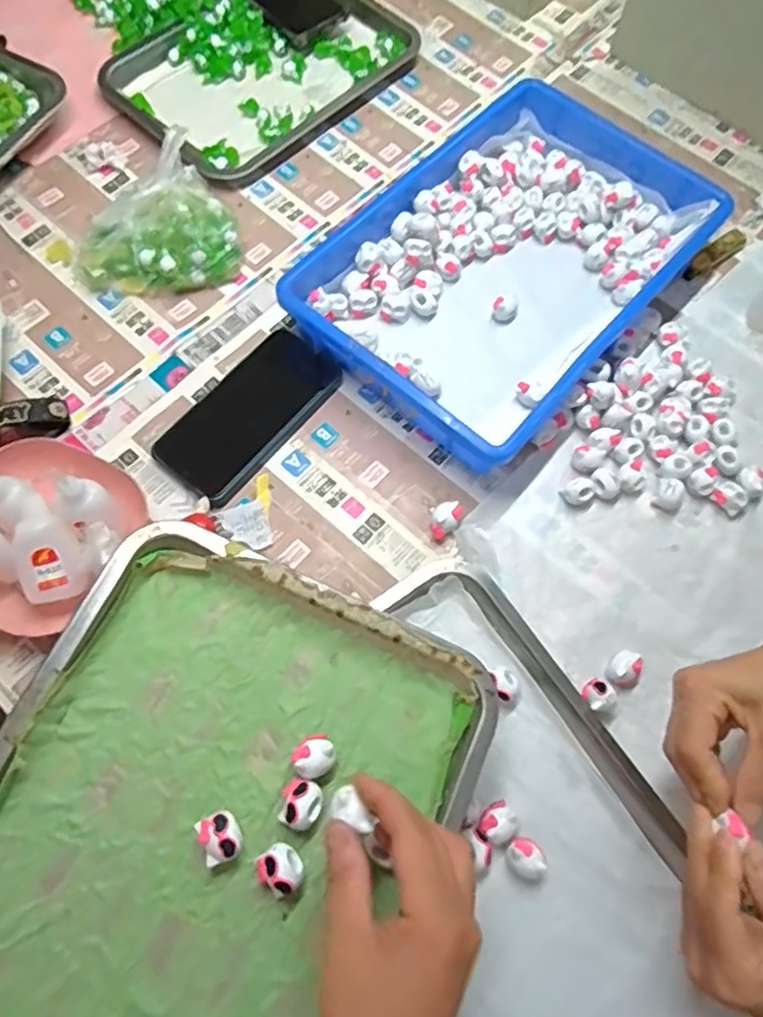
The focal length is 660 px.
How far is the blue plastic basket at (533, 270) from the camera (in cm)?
60.2
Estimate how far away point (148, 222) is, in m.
0.582
